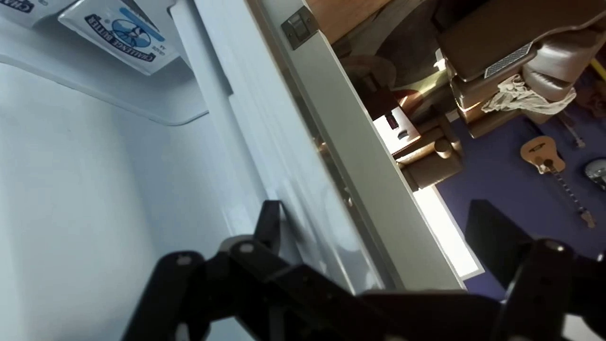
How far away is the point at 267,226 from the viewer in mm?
131

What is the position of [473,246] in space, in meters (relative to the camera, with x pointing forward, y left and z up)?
(0.153, -0.074, -0.033)

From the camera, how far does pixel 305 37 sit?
26.97 inches

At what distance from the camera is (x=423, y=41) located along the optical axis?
2.705 m

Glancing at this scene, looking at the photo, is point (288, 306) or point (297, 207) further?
point (297, 207)

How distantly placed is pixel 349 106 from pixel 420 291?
550 millimetres

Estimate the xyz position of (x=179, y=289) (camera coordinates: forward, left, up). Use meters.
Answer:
(0.094, 0.034, -0.032)

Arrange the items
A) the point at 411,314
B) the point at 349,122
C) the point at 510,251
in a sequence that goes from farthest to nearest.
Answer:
the point at 349,122 → the point at 510,251 → the point at 411,314

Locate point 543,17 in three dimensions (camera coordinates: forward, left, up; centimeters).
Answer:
(201.1, -137.5, 89.6)

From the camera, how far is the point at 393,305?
91 millimetres

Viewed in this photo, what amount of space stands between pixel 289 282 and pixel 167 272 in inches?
1.47

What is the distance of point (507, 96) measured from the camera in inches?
114.64

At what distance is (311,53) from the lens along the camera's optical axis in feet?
2.213

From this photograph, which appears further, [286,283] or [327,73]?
[327,73]

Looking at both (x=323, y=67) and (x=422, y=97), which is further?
(x=422, y=97)

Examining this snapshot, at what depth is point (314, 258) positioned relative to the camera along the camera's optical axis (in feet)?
0.474

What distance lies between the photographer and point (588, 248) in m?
3.453

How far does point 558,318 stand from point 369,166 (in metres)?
0.513

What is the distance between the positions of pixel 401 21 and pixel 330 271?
8.389ft

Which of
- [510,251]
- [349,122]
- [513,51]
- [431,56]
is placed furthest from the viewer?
[431,56]

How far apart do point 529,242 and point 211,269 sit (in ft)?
0.360

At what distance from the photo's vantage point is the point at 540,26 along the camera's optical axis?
201.9cm

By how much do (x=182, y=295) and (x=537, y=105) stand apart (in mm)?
3362
